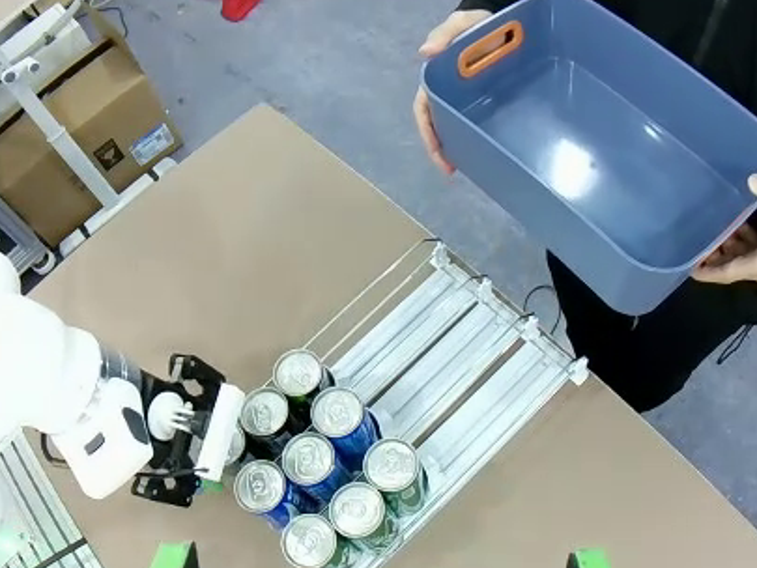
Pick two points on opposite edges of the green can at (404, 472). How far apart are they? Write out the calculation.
Actual size: about 4.6 cm
Endpoints: (379, 490), (420, 461)
Apparent size = sqrt((420 - 379)^2 + (490 - 461)^2) = 50 px
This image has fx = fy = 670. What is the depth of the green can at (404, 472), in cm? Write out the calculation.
Depth = focal length * actual size / apparent size = 670 * 4.6 / 50 = 61.6 cm
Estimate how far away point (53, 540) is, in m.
0.936
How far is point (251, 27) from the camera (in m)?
2.359
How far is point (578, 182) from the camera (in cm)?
58.9
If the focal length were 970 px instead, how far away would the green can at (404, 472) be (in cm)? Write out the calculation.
Depth = focal length * actual size / apparent size = 970 * 4.6 / 50 = 89.2 cm
